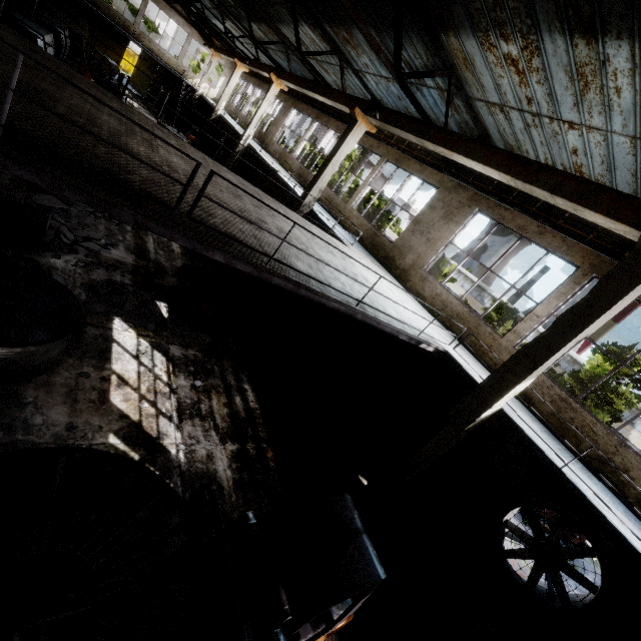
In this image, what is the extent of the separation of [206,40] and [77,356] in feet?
131

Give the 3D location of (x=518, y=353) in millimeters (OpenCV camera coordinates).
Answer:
(3766, 620, 6102)

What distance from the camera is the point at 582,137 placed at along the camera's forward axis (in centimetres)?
740

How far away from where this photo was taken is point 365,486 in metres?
7.75

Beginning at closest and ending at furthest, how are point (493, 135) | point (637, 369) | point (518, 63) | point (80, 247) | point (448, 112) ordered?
point (518, 63)
point (80, 247)
point (448, 112)
point (493, 135)
point (637, 369)

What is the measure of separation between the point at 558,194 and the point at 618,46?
224cm

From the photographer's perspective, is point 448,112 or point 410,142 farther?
point 410,142

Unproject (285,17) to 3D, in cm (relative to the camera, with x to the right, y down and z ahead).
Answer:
(-159, -1398, 1479)

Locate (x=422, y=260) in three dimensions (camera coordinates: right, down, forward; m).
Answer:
(3.74, -2.19, 11.80)

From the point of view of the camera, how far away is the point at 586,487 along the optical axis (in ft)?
19.2

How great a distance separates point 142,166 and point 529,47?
758 centimetres

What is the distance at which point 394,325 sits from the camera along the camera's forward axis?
6.15 metres

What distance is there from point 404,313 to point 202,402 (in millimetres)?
5120

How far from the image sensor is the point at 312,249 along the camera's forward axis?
6.79m

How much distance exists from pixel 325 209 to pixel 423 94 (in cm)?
679

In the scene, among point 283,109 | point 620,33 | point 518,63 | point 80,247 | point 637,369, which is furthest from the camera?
point 283,109

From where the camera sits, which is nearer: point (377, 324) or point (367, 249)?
point (377, 324)

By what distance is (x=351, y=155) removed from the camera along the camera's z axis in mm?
44062

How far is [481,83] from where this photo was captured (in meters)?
8.42

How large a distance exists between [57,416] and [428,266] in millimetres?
10965

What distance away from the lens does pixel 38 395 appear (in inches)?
204

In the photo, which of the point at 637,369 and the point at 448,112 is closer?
the point at 448,112

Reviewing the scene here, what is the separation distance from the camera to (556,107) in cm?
719
